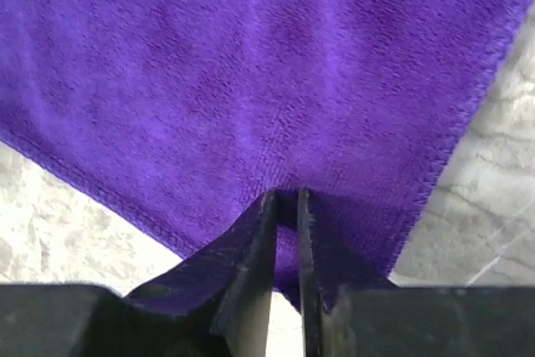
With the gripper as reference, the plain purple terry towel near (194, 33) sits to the left.
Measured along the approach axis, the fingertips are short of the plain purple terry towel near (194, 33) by 34 mm.
